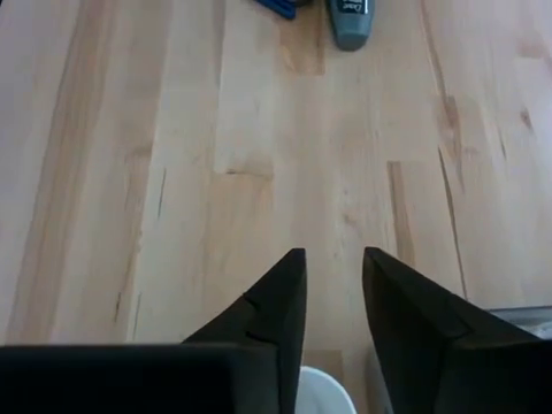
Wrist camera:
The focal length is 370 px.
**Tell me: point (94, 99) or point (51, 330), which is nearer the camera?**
Point (51, 330)

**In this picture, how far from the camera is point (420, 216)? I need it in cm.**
26.7 centimeters

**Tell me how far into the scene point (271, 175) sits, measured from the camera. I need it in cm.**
27.8 centimeters

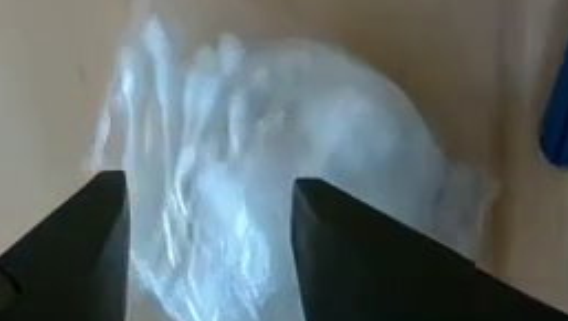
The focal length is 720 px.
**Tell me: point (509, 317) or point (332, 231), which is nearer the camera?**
Point (509, 317)

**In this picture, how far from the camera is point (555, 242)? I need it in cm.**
17.9 centimeters

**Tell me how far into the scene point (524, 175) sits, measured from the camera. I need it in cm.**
17.2 centimeters

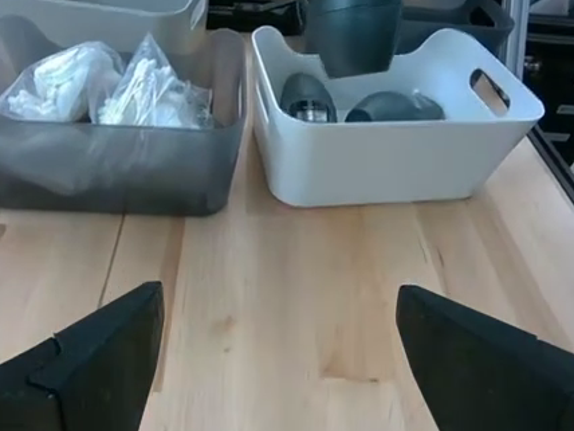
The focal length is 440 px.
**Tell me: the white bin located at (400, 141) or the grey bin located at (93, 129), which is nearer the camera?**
The grey bin

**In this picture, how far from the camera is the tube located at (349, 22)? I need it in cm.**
21.8 centimeters

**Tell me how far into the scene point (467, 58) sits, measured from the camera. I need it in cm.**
39.0 centimeters

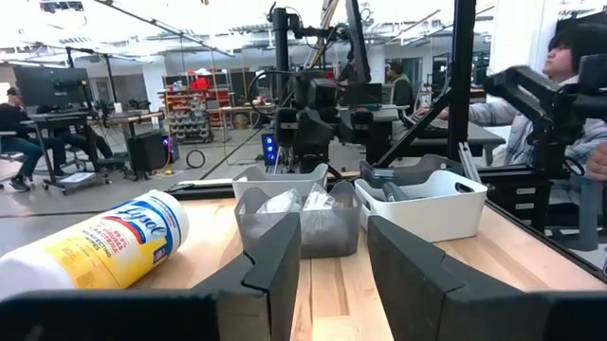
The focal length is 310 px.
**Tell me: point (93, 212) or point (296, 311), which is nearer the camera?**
Point (296, 311)

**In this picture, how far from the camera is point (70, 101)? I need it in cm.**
342.0 centimeters

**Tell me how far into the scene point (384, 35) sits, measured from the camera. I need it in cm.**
349.0 centimeters

